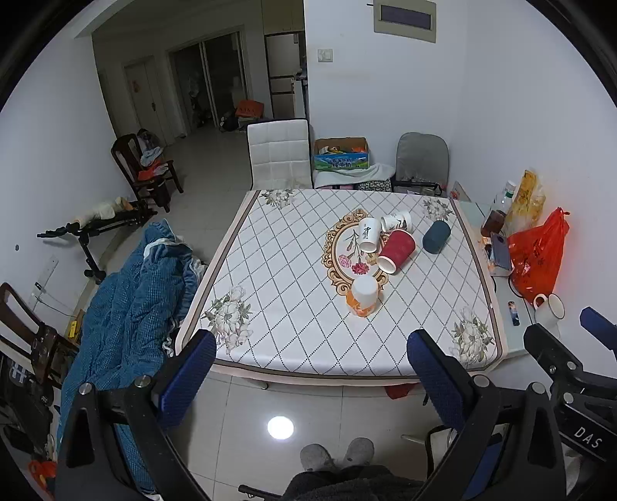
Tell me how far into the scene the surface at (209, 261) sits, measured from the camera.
175.4 cm.
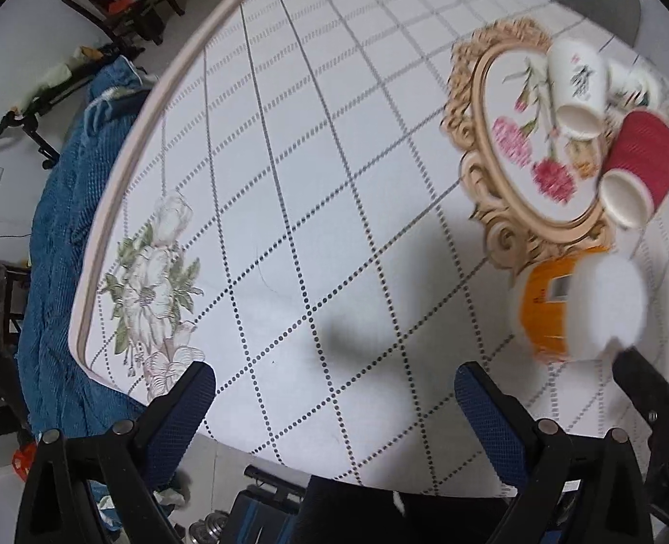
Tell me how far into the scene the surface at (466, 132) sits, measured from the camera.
22.6 cm.
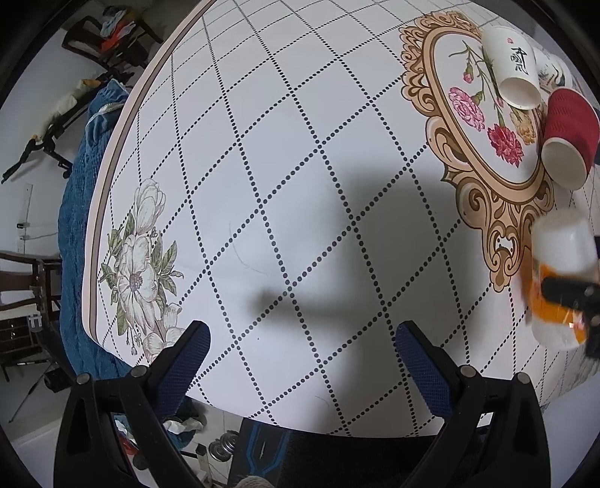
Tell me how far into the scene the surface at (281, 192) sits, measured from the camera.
16.9 cm.
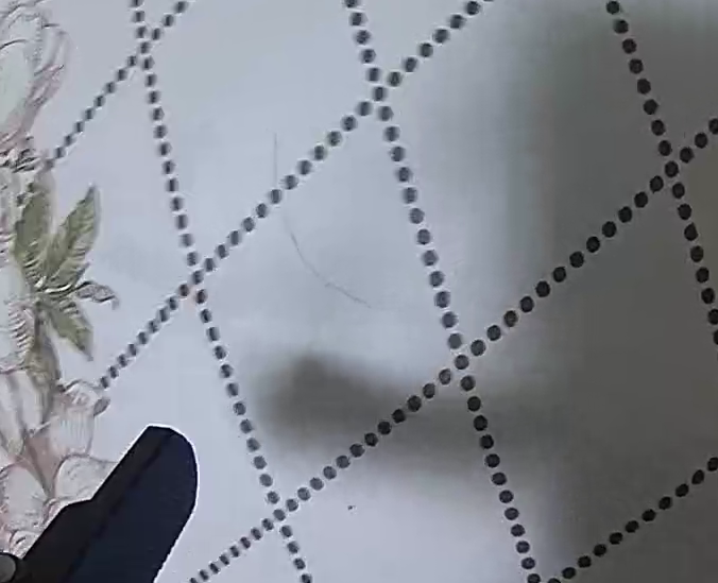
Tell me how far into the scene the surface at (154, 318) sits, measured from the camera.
17.1 cm.
